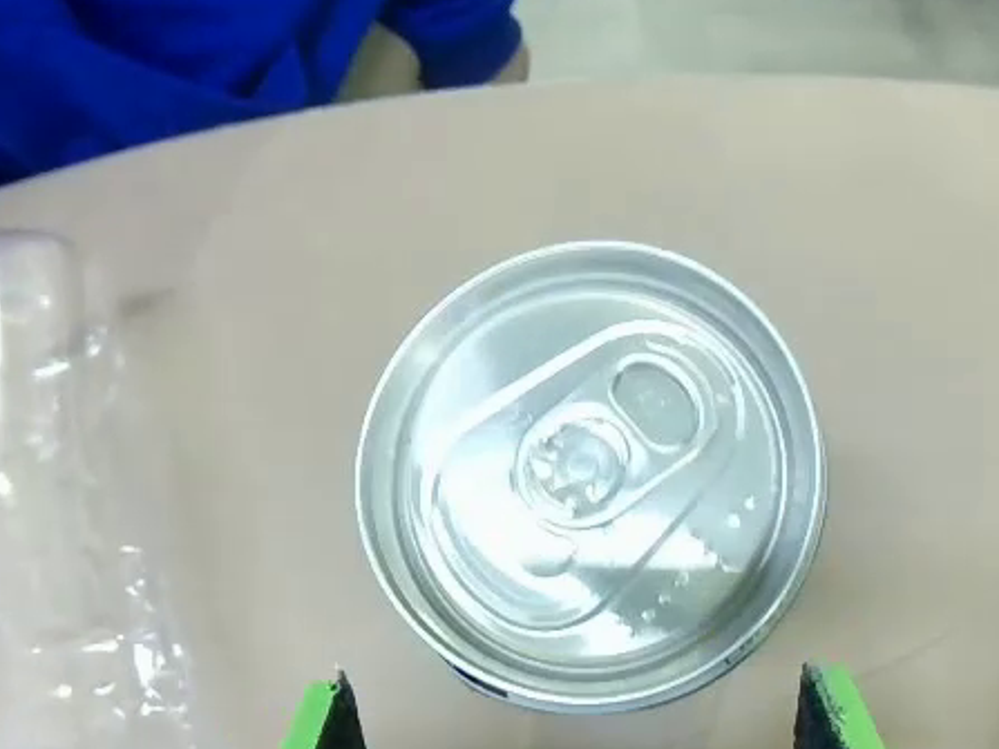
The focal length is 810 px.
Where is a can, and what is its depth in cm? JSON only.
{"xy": [591, 470], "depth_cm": 9.4}
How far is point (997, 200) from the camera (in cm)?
22.8
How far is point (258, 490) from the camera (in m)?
0.238
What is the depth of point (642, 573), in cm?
9.2
